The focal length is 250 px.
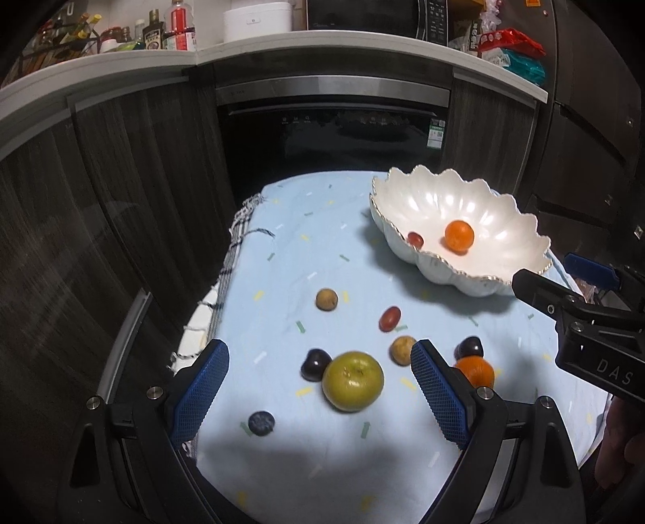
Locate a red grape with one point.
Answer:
(416, 239)

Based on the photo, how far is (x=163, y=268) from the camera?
1.333 feet

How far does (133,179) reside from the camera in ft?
0.970

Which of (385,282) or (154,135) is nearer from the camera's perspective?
(385,282)

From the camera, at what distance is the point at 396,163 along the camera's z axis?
59.2cm

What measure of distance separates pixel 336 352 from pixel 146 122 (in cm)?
46.6

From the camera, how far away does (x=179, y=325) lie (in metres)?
0.460

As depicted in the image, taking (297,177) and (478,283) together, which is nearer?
(478,283)

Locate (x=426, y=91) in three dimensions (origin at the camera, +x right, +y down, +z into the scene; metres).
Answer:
(0.256, -0.441, 0.435)

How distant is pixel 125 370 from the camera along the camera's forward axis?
27.8 cm

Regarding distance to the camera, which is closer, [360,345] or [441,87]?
[360,345]

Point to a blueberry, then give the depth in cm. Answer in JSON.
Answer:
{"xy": [261, 423], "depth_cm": 16.7}

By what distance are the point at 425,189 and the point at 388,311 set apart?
0.868 ft

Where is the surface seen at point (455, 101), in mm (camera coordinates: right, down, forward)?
(343, -438, 442)

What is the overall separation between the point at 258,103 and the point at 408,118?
0.364 meters

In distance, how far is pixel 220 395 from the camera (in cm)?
18.9

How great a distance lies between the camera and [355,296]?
272 millimetres

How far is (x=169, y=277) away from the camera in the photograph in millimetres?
428

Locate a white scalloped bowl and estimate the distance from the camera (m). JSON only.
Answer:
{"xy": [503, 217], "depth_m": 0.332}

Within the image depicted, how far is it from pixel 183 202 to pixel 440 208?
20.19 inches

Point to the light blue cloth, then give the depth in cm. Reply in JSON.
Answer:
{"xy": [290, 250], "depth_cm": 32.5}

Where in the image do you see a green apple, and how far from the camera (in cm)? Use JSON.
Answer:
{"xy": [352, 381], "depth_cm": 16.4}
